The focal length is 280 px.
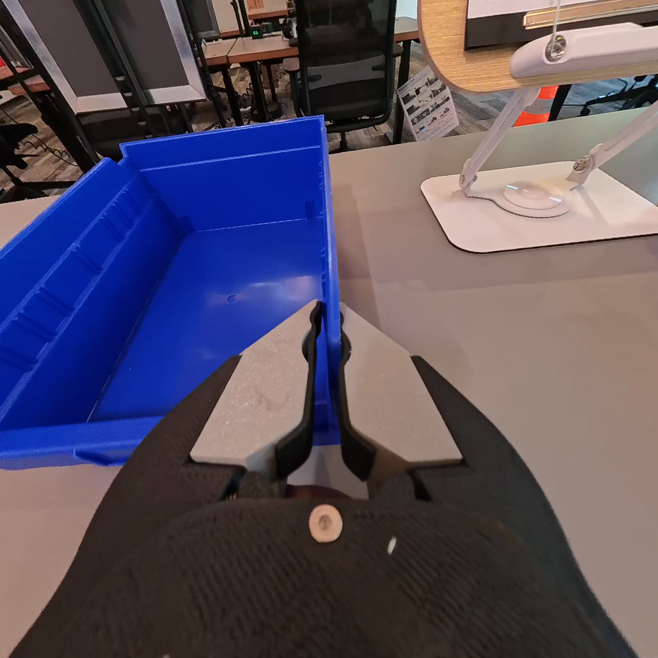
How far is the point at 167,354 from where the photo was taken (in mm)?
239

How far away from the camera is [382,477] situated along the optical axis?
6.9 cm

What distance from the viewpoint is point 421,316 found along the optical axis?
24.5 cm

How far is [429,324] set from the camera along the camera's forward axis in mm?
238

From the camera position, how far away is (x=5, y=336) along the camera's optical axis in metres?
0.168

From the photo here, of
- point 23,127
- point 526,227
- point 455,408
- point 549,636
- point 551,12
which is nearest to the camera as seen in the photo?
point 549,636

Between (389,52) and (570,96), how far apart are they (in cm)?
248.1

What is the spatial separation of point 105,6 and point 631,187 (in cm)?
76.4

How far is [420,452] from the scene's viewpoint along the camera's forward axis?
2.59 inches

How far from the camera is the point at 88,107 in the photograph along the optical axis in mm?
502

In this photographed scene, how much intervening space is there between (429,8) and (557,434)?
0.279 meters

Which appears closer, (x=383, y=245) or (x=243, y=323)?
(x=243, y=323)

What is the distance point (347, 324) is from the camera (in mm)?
112

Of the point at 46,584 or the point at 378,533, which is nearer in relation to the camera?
the point at 378,533

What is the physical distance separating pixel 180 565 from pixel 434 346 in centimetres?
21.2

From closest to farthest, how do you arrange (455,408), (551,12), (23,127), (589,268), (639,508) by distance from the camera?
(455,408) → (639,508) → (551,12) → (589,268) → (23,127)

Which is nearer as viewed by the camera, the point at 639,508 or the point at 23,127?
the point at 639,508

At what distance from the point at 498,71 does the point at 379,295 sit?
17.4cm

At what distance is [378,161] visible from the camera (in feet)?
1.453

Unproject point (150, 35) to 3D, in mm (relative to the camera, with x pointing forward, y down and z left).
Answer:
(443, -465, 282)

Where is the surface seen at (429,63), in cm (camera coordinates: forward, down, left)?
(19.3, -18.2, -6.9)

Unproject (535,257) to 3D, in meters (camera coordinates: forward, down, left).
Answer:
(0.277, -0.071, -0.205)

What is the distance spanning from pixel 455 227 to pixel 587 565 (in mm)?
290
